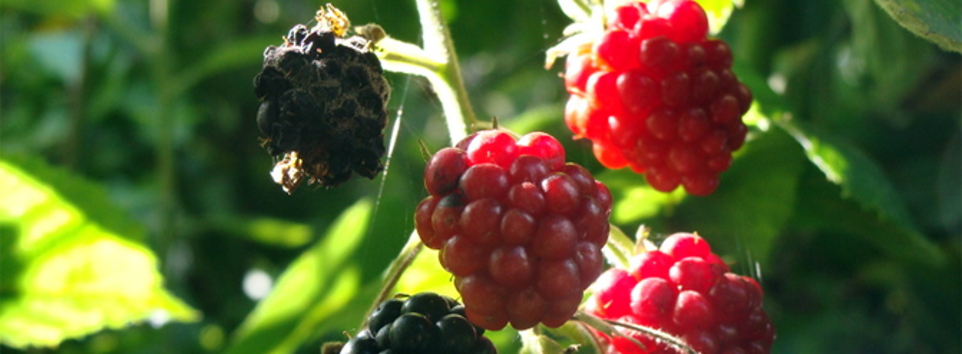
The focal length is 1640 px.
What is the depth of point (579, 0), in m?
0.179
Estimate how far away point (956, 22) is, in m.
0.157
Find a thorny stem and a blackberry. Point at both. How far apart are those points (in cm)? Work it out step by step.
Thorny stem: pixel (396, 273), depth ≈ 15.3 cm
Blackberry: pixel (515, 227), depth ≈ 14.1 cm
Difference in the image plane ≈ 1.2 cm
Depth difference = 15.3 − 14.1 = 1.2 cm
Distance = √(difference in the image plane² + depth difference²) = √(1.2² + 1.2²) = 1.7 cm
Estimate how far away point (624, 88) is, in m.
0.171
